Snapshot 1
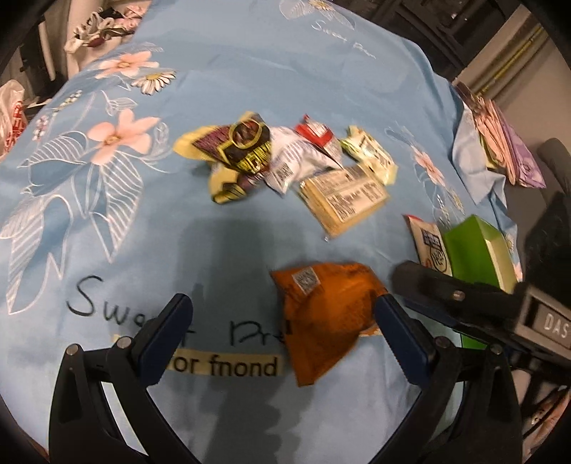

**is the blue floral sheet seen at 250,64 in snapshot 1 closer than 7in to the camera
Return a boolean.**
False

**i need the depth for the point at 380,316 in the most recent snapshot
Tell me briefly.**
It's 4.0in away.

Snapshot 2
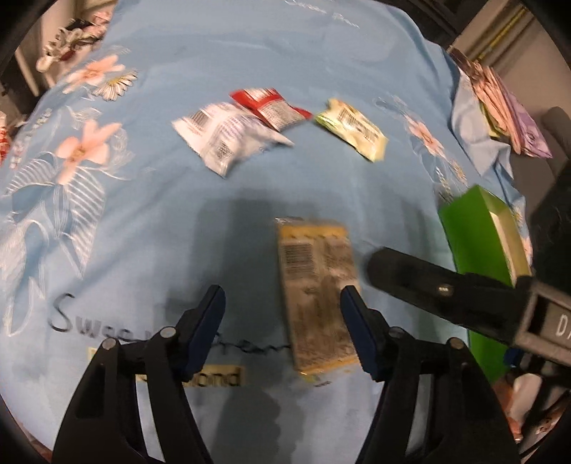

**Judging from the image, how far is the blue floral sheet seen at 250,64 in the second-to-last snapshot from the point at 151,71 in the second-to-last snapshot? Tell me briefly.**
Close to 6.7in.

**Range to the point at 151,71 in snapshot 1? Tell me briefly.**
It's 7.7in away.

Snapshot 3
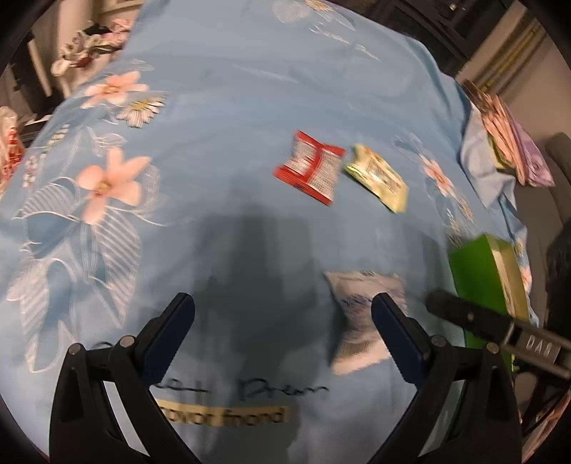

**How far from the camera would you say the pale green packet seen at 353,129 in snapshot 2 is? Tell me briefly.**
That's 8.3in.

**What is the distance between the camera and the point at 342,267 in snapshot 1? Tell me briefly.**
Close to 5.6in.

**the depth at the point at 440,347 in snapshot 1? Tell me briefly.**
It's 2.4in away.

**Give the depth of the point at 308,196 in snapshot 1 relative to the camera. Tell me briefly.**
Estimated at 7.5in.

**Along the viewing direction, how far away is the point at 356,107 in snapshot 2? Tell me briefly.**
Looks like 10.9in.

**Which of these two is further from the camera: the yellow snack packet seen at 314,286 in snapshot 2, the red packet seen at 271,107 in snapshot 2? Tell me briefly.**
I think the red packet.

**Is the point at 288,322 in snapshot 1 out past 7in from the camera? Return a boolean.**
False

